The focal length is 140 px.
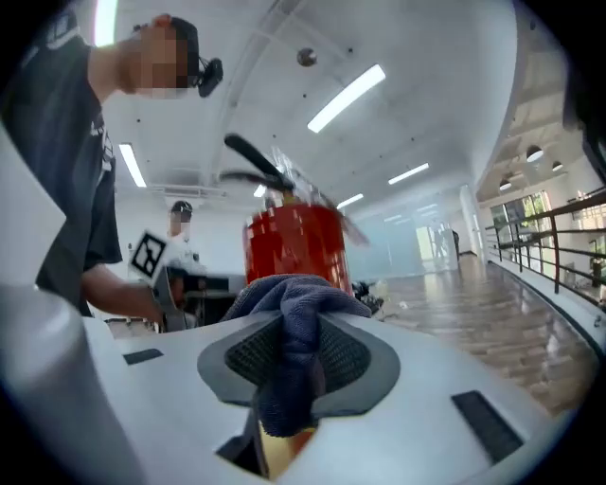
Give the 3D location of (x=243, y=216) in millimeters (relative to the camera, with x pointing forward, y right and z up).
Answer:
(4403, -1829, 763)

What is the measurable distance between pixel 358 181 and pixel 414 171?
7.473 feet

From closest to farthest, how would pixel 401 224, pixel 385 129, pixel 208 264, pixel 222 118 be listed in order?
pixel 222 118 < pixel 385 129 < pixel 208 264 < pixel 401 224

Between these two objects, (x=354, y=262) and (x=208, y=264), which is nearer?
(x=208, y=264)

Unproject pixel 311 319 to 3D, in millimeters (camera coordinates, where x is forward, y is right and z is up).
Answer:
(95, 8, -57)

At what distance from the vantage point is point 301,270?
12.9 centimetres

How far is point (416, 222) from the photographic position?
4076 mm

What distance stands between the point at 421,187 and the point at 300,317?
5.850m

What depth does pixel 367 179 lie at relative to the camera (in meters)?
4.942

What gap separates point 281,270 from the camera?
133 millimetres

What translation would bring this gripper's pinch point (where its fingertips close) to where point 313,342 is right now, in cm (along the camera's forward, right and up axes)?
(-1.4, 1.7, -2.3)

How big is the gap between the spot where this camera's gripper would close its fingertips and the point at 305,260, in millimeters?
43

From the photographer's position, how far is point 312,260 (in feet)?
0.434

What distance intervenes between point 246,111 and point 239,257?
3.636 meters

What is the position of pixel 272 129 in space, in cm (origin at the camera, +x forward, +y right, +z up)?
(249.2, -58.5, 228.4)

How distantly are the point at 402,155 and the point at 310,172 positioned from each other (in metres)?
3.075

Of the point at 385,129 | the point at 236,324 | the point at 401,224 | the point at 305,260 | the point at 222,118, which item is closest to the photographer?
the point at 236,324

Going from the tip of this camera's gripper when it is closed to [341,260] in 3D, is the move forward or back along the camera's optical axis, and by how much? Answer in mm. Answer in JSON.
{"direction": "forward", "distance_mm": 42}

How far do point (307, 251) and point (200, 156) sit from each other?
3.724 metres

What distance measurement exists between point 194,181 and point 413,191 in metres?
6.823

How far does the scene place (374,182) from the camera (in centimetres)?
501.0

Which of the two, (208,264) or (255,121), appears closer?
(255,121)

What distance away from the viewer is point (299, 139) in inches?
114.50

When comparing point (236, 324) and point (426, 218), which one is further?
point (426, 218)

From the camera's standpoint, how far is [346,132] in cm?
282.2

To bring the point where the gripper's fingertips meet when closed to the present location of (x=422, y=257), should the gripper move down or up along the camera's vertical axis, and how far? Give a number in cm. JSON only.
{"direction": "down", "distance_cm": 51.1}

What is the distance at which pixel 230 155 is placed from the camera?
2.888m
